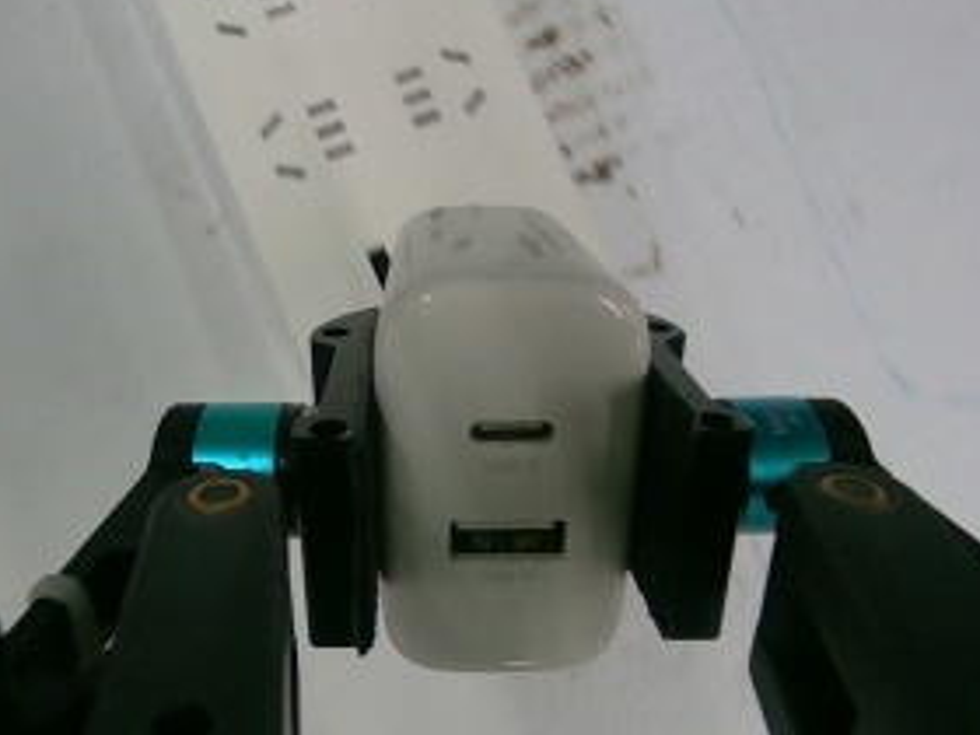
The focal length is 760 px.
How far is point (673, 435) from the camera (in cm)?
8.6
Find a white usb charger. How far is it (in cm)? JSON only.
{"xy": [509, 463], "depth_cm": 9.2}
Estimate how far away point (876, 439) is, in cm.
24.0
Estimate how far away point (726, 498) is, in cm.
8.3
